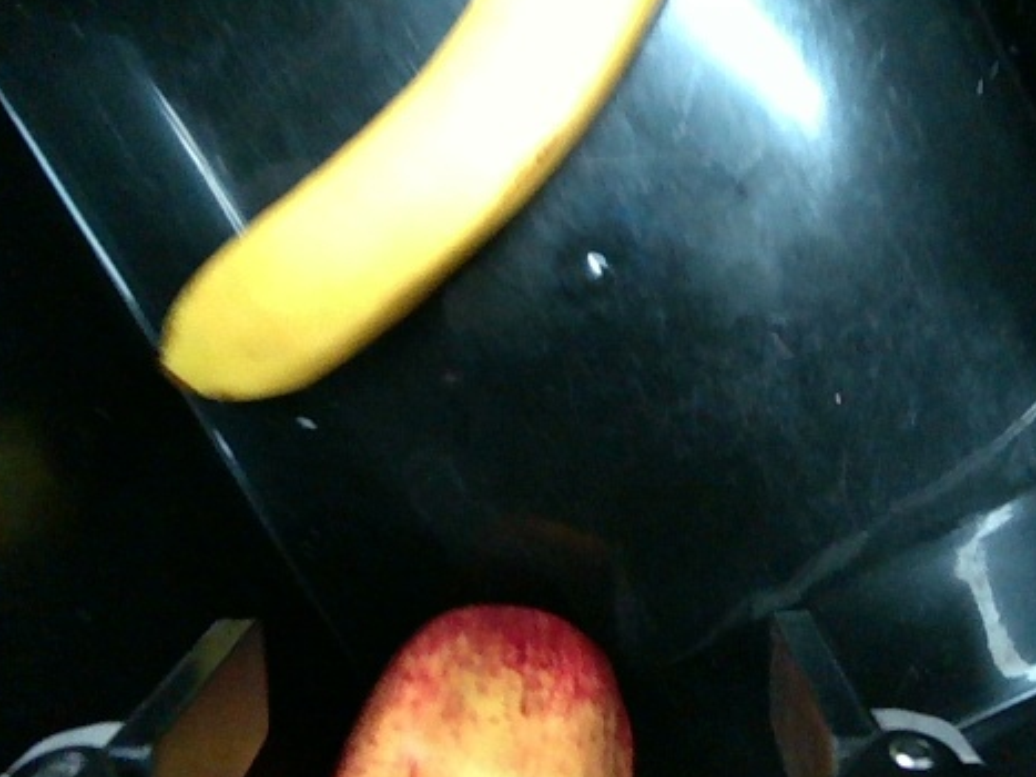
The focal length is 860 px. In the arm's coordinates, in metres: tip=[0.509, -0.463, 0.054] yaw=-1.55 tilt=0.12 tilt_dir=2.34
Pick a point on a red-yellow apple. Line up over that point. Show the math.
Red-yellow apple: at (493, 727)
Going straight down, the gripper lands at: (557, 511)
Gap right in the picture ~ -0.009 m
Gap up in the picture ~ -0.028 m
Picture right, in the arm's axes = (cos(yaw), sin(yaw)) = (cos(-1.55), sin(-1.55)) = (0.021, -1.000)
Picture up, in the arm's axes = (-sin(yaw), cos(yaw)) = (1.000, 0.021)
Move = gap right * picture right + gap up * picture up = -0.009 * (0.021, -1.000) + (-0.028) * (1.000, 0.021) = (-0.028, 0.008) m
New position = tip + move = (0.509, -0.463) + (-0.028, 0.008) = (0.481, -0.455) m
Distance to move = sqrt((-0.028)**2 + 0.008**2) = 0.029 m
Lined up before moving (within 0.02 m)? 0.029 >= 0.02, so no
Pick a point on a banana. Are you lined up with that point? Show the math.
Banana: at (356, 245)
Going straight down, the gripper lands at: (557, 511)
Gap right in the picture ~ -0.037 m
Gap up in the picture ~ 0.073 m
Picture right, in the arm's axes = (cos(yaw), sin(yaw)) = (cos(-1.55), sin(-1.55)) = (0.021, -1.000)
Picture up, in the arm's axes = (-sin(yaw), cos(yaw)) = (1.000, 0.021)
Move = gap right * picture right + gap up * picture up = -0.037 * (0.021, -1.000) + 0.073 * (1.000, 0.021) = (0.072, 0.039) m
New position = tip + move = (0.509, -0.463) + (0.072, 0.039) = (0.581, -0.424) m
Distance to move = sqrt(0.072**2 + 0.039**2) = 0.082 m
Lined up (within 0.02 m)? 0.082 >= 0.02, so no
